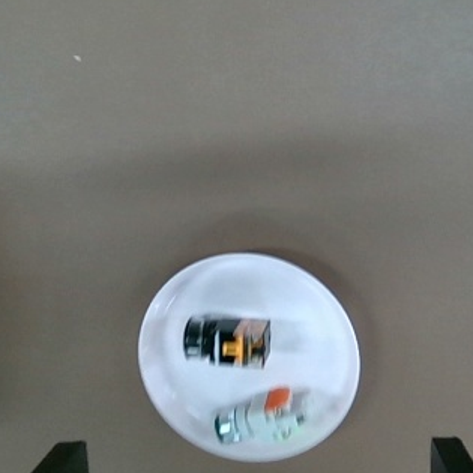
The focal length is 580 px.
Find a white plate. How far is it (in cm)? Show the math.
Location: (313, 356)
Edge pixels: (140, 357), (358, 357)
Size in pixels = 358 - 140 = 218 px
Actual size ~ 18.4 cm
Distance from the camera = focal length * actual size / size in pixels = 580 * 18.4 / 218 = 49.0 cm
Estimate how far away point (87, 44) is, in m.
0.452
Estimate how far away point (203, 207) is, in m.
0.473
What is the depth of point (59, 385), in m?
0.527
